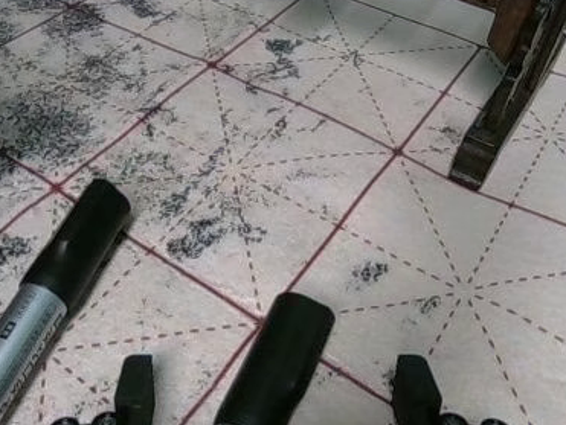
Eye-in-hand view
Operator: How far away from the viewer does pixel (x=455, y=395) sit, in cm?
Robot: Approx. 18.6 cm.
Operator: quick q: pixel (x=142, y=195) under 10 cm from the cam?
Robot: No.
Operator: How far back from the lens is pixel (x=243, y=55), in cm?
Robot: Approx. 29.4 cm.
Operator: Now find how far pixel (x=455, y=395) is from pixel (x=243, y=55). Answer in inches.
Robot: Approx. 7.3 in.
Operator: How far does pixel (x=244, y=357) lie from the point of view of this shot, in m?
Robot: Approx. 0.190 m.
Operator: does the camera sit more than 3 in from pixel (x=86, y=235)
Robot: Yes.
